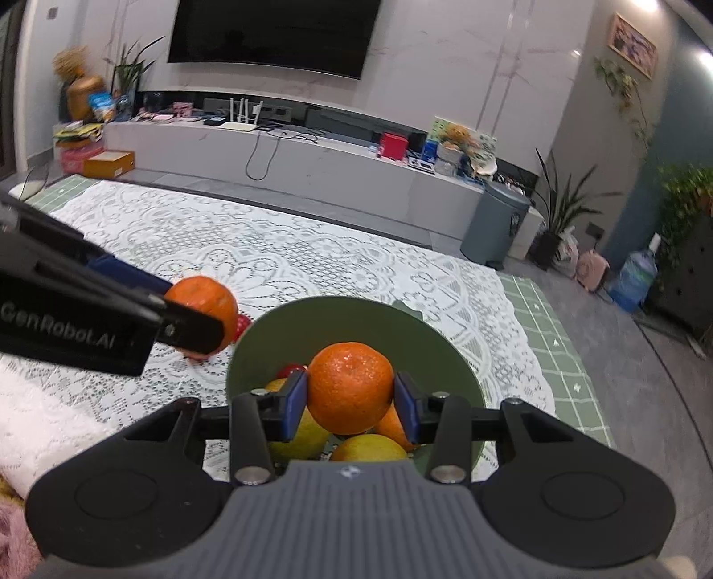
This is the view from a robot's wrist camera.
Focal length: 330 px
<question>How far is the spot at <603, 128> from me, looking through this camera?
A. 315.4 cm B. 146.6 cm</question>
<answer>B. 146.6 cm</answer>
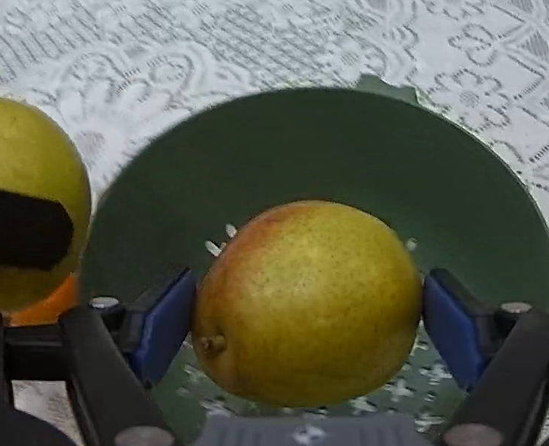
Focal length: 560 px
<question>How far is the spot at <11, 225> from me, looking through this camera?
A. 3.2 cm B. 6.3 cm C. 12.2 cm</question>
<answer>C. 12.2 cm</answer>
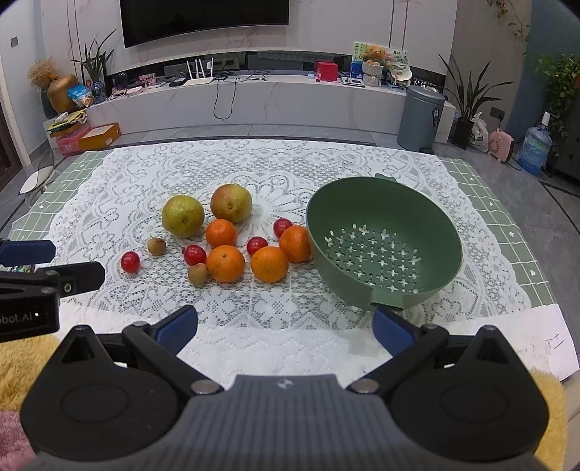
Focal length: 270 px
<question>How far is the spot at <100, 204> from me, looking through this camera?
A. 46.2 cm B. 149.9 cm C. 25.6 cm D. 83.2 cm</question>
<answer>A. 46.2 cm</answer>
